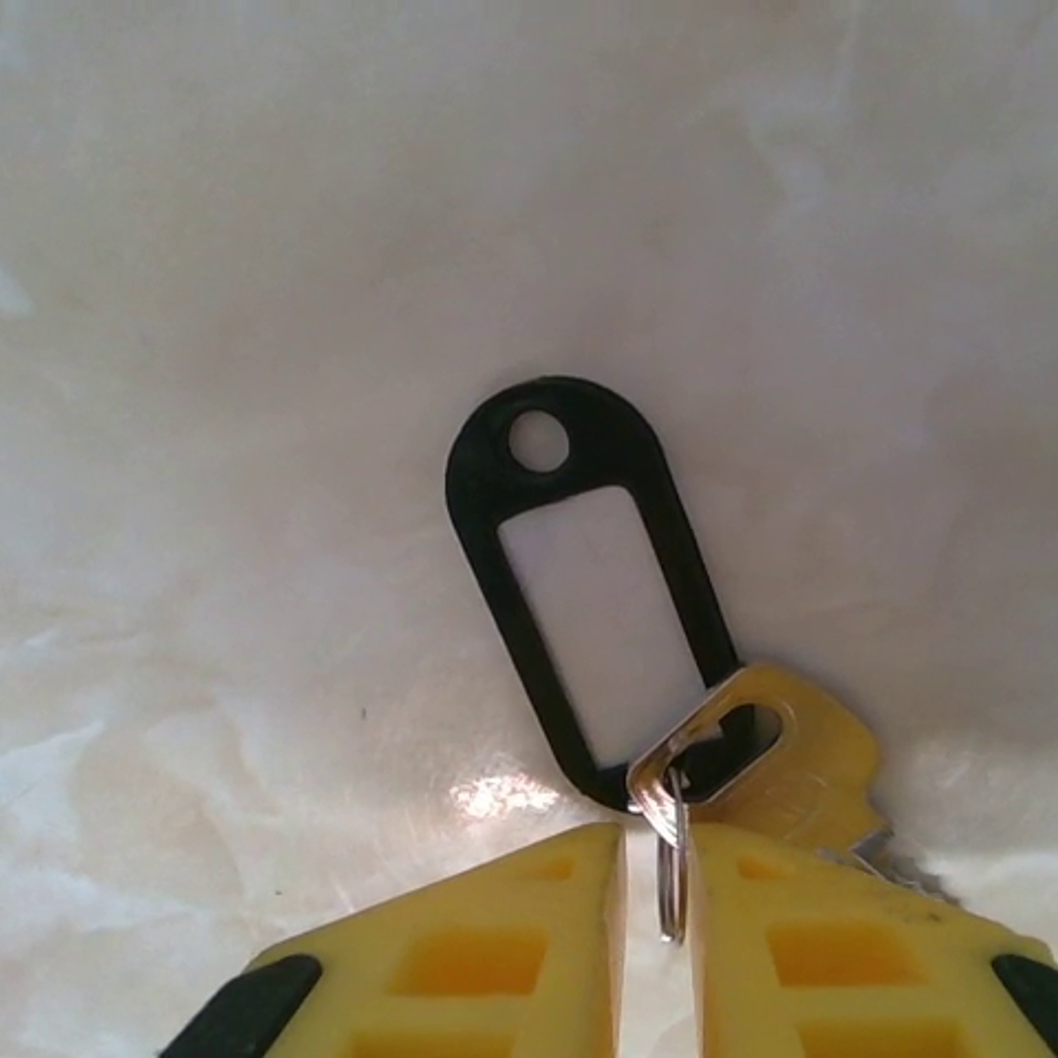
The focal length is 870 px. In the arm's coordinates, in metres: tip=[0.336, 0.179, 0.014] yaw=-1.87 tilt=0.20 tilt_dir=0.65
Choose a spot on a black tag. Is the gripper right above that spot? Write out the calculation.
Black tag: pixel (602, 600)
Going straight down, the gripper lands at: (665, 838)
Offset right in the picture ≈ -0.006 m
Offset up in the picture ≈ 0.027 m
Picture right, in the arm's axes = (cos(yaw), sin(yaw)) = (cos(-1.87), sin(-1.87)) = (-0.295, -0.956)
Picture up, in the arm's axes = (-sin(yaw), cos(yaw)) = (0.956, -0.295)
Move = offset right × picture right + offset up × picture up = -0.006 × (-0.295, -0.956) + 0.027 × (0.956, -0.295) = (0.028, -0.002) m
New position = tip + move = (0.336, 0.179) + (0.028, -0.002) = (0.364, 0.177) m
Distance to move = √(0.028² + (-0.002)²) = 0.028 m
Lined up (within 0.02 m)? 0.028 ≥ 0.02, so no
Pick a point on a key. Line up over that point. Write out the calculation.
Key: pixel (812, 761)
Going straight down, the gripper lands at: (665, 838)
Offset right in the picture ≈ 0.016 m
Offset up in the picture ≈ 0.011 m
Picture right, in the arm's axes = (cos(yaw), sin(yaw)) = (cos(-1.87), sin(-1.87)) = (-0.295, -0.956)
Picture up, in the arm's axes = (-sin(yaw), cos(yaw)) = (0.956, -0.295)
Move = offset right × picture right + offset up × picture up = 0.016 × (-0.295, -0.956) + 0.011 × (0.956, -0.295) = (0.006, -0.019) m
New position = tip + move = (0.336, 0.179) + (0.006, -0.019) = (0.342, 0.160) m
Distance to move = √(0.006² + (-0.019)²) = 0.01992 m
Lined up before the move (within 0.02 m)? 0.01992 < 0.02, so yes
